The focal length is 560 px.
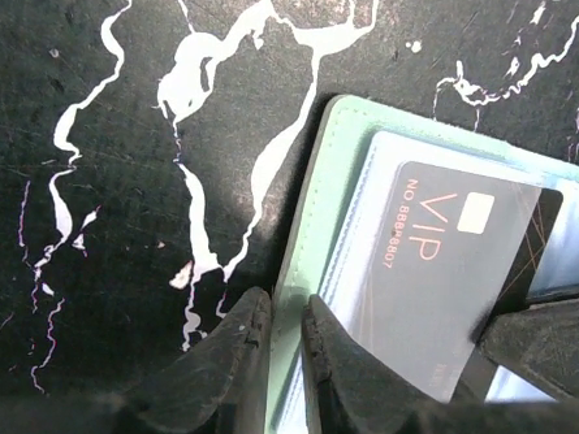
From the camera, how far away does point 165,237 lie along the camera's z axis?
0.138 meters

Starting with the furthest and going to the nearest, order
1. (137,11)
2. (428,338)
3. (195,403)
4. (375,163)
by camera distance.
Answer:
(428,338) > (375,163) > (137,11) > (195,403)

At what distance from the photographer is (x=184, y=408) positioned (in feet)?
0.242

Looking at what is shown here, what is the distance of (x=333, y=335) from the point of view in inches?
4.27

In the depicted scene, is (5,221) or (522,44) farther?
(522,44)

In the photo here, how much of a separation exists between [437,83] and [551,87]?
3.8 centimetres

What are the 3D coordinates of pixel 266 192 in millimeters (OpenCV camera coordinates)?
(-6, -6, 143)

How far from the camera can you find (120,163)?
12.9cm

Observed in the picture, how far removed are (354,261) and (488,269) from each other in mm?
44

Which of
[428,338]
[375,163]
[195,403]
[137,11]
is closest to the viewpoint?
[195,403]

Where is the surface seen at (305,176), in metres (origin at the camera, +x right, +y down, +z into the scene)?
(0.004, -0.010, 0.145)

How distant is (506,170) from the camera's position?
0.520 ft

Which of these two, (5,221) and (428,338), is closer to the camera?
(5,221)

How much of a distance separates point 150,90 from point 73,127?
0.019 m

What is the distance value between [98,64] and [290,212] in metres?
0.058

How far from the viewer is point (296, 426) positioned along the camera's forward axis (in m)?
0.169

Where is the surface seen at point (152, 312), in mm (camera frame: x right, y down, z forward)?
(-35, 25, 144)

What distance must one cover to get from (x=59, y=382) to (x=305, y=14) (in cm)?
10.9

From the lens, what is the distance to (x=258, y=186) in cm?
14.2

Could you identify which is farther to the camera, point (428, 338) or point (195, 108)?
point (428, 338)

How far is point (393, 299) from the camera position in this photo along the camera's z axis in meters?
0.159

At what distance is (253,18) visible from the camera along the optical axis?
0.422ft

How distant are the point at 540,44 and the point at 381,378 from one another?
114mm
